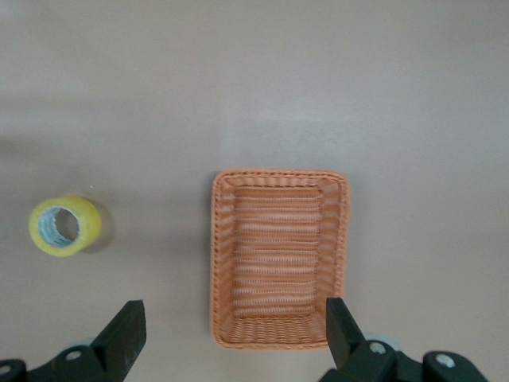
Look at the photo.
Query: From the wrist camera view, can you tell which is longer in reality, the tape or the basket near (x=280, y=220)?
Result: The basket.
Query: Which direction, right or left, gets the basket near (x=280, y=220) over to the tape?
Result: Left.
